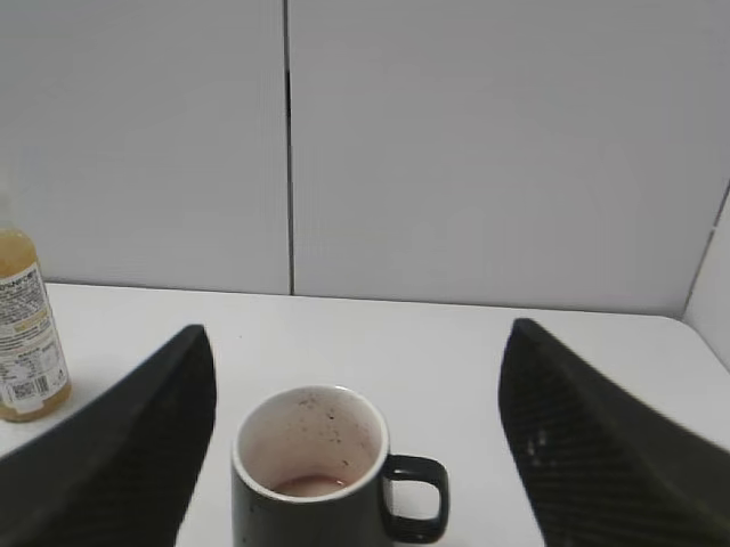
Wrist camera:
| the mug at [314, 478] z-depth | 347 mm |
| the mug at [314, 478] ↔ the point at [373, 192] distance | 258 mm |
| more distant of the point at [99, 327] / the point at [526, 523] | the point at [99, 327] |
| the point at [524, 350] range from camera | 108 mm |
